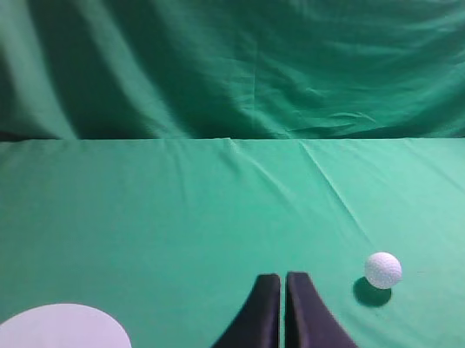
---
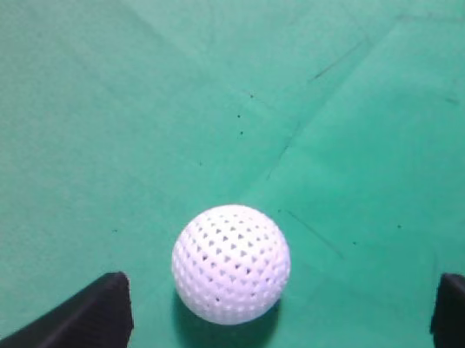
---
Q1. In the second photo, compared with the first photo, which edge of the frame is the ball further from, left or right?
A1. right

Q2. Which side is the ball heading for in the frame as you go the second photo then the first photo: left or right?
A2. right

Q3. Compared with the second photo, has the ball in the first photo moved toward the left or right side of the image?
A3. right

